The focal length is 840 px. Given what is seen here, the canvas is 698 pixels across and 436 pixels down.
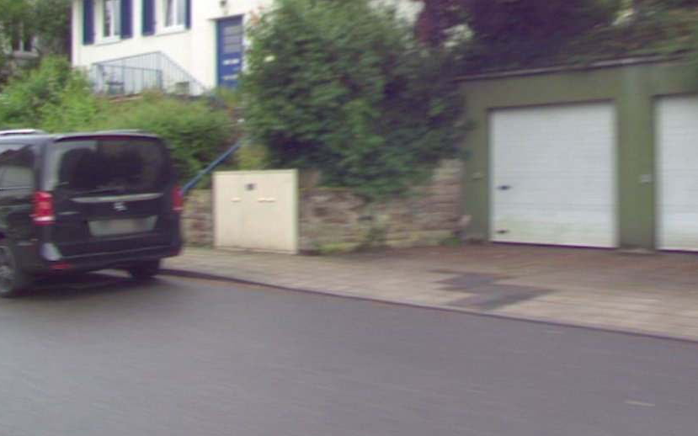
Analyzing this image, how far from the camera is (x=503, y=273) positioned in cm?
956

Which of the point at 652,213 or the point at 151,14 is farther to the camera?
the point at 151,14

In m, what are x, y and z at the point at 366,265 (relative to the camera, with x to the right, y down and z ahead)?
(0.24, 0.59, 10.85)

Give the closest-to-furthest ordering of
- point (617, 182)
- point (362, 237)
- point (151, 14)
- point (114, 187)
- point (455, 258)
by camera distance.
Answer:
point (114, 187)
point (455, 258)
point (617, 182)
point (362, 237)
point (151, 14)

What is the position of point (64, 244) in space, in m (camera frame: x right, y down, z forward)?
(-3.11, 0.26, 9.82)

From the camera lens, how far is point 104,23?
28.3 m

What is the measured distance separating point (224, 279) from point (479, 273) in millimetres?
3140

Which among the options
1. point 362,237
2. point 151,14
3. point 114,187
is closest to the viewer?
point 114,187

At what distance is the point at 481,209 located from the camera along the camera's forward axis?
13962 millimetres

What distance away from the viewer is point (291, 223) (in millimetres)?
12926

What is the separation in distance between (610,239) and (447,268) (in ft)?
11.8

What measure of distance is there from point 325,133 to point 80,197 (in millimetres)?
4050

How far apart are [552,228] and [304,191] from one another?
395cm

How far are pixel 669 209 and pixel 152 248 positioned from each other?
23.2ft

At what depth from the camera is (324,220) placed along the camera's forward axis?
12685 millimetres

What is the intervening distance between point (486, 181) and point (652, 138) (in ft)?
10.2

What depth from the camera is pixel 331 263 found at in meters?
11.2

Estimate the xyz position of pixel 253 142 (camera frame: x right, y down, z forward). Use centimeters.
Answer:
(-174, -137, 1594)

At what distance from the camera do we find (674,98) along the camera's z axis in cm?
1158

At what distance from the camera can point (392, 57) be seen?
1503 centimetres

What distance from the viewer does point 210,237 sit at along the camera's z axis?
1438cm

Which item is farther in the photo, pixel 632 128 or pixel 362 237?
pixel 362 237

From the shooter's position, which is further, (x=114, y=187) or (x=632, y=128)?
(x=632, y=128)
